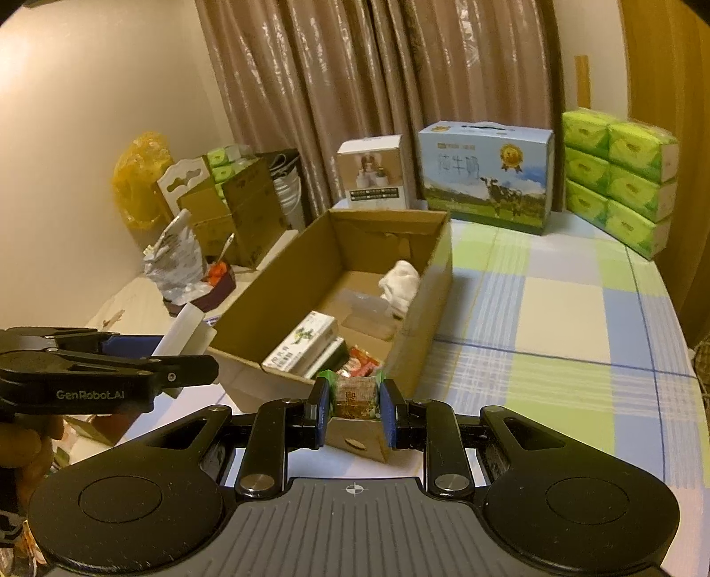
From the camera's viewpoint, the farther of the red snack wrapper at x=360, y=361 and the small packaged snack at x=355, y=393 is the red snack wrapper.
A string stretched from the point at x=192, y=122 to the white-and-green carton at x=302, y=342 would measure 186.3 cm.
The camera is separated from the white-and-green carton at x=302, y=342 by 41.7 cm.
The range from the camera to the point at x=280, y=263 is 46.4 cm.
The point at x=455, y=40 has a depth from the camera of 103.6 cm.
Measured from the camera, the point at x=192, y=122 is 158.7 cm away.
